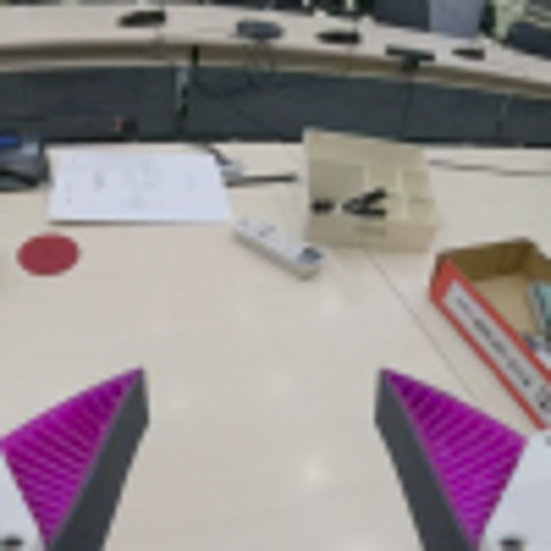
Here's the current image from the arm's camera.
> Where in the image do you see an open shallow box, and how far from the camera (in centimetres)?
column 537, row 327, 65.9 centimeters
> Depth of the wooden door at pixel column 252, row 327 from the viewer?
I'd need a view that shows the wooden door, and this one doesn't.
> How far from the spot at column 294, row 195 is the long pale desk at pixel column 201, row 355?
That's roughly 39.3 centimeters.
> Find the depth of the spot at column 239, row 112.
It's roughly 220.6 centimeters from the lens.
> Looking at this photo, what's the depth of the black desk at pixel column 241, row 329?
I don't see a black desk.
